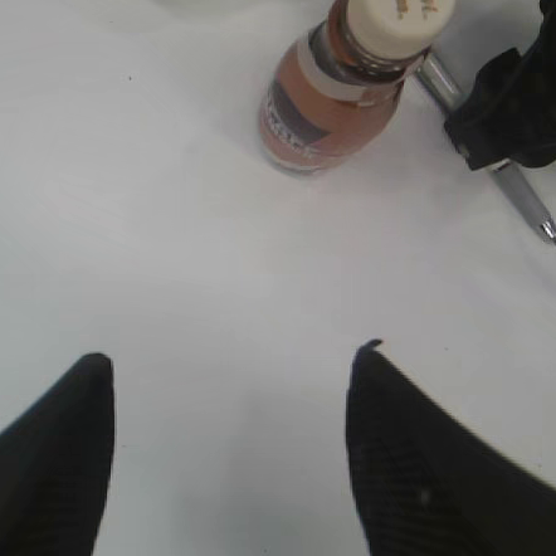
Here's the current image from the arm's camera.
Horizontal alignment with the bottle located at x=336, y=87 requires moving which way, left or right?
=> Right, no doubt.
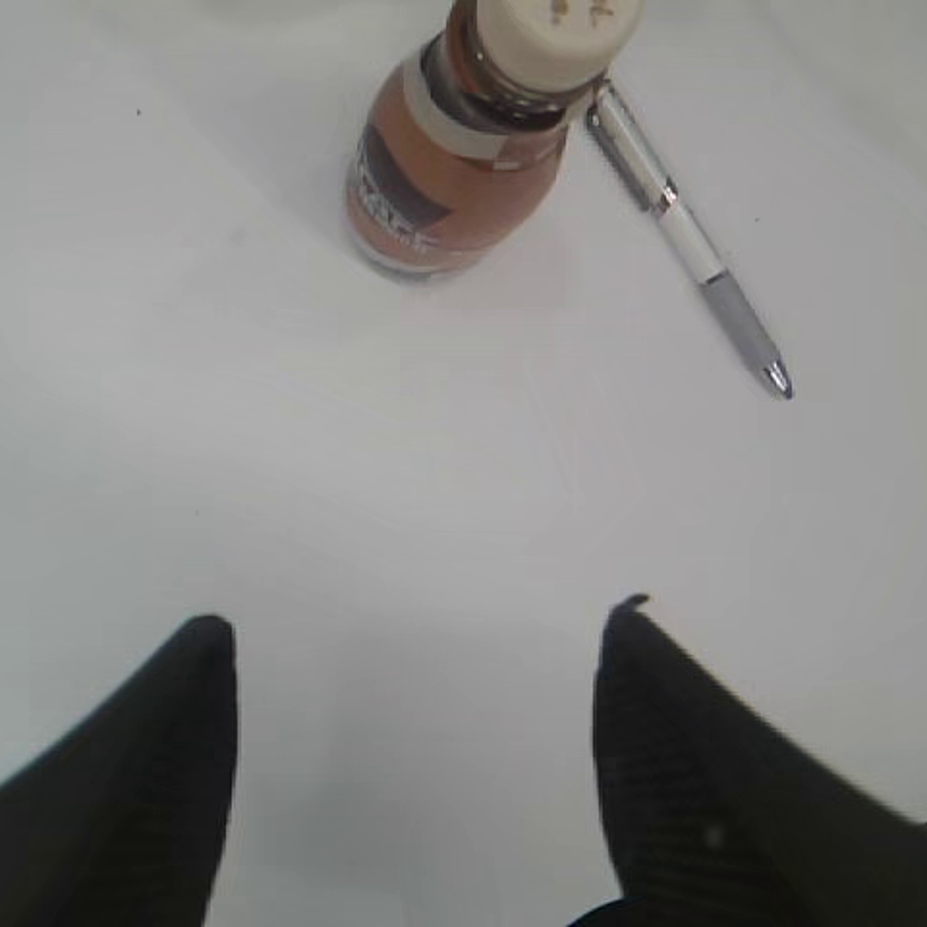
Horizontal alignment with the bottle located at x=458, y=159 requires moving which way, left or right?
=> Right, no doubt.
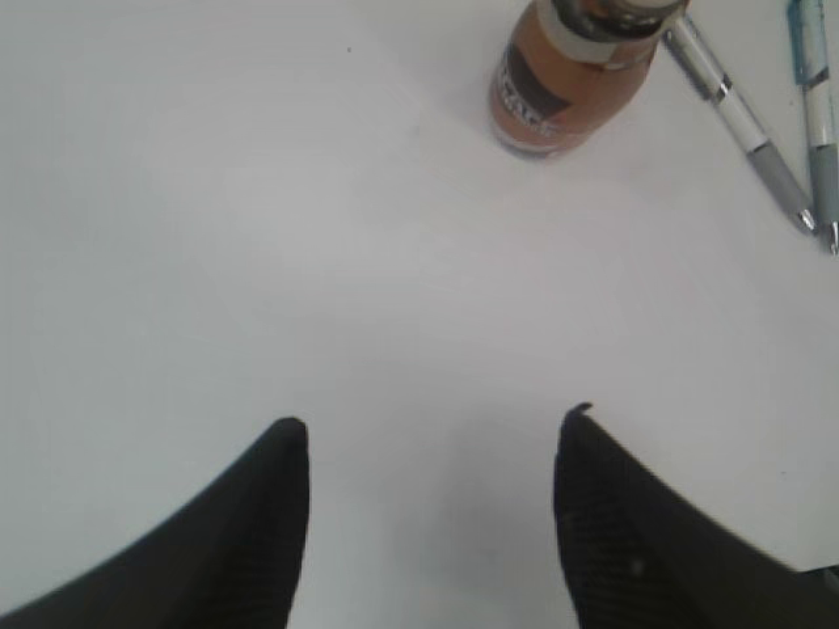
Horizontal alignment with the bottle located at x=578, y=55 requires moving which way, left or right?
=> Right, no doubt.
